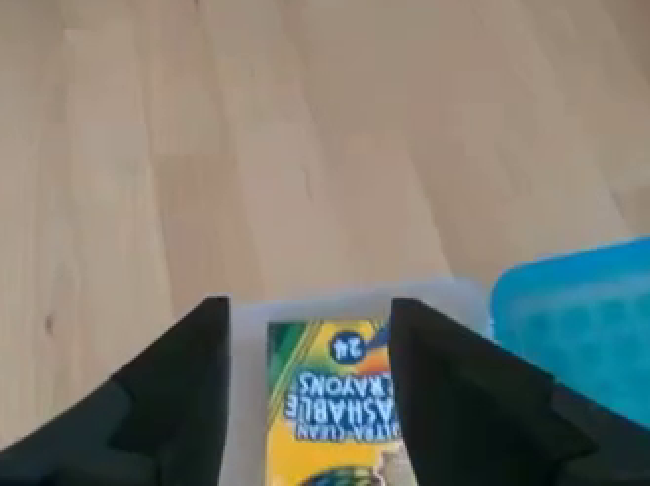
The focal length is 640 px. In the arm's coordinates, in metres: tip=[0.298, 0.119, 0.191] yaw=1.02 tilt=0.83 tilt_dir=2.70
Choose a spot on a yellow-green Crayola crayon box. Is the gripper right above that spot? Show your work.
Yellow-green Crayola crayon box: at (338, 455)
Spot straight below the gripper: (319, 468)
Offset right in the picture ~ 0.008 m
Offset up in the picture ~ 0.005 m
Picture right, in the arm's axes = (cos(yaw), sin(yaw)) = (cos(1.02), sin(1.02)) = (0.523, 0.852)
Picture up, in the arm's axes = (-sin(yaw), cos(yaw)) = (-0.852, 0.523)
Move = offset right * picture right + offset up * picture up = 0.008 * (0.523, 0.852) + 0.005 * (-0.852, 0.523) = (0.000, 0.009) m
New position = tip + move = (0.298, 0.119) + (0.000, 0.009) = (0.298, 0.128) m
Distance to move = sqrt(0.000**2 + 0.009**2) = 0.009 m
Lined up (within 0.02 m)? 0.009 < 0.02, so yes
